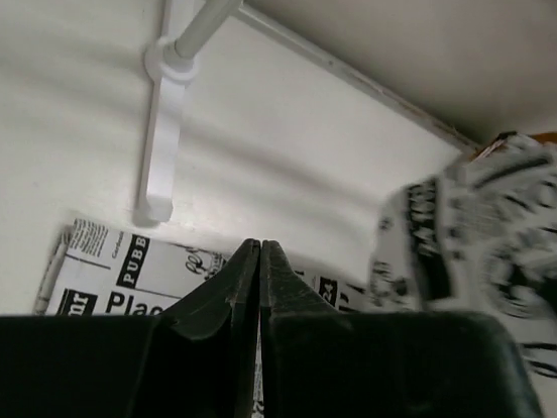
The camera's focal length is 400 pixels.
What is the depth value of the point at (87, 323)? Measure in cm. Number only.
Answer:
3
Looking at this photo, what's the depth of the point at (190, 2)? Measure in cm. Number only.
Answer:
47
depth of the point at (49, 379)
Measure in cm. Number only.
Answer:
3
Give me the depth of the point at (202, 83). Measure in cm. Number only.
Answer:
48
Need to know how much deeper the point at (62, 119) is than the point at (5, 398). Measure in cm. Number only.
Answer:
35
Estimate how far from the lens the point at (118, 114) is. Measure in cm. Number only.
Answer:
41
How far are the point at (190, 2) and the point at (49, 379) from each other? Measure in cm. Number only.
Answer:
52
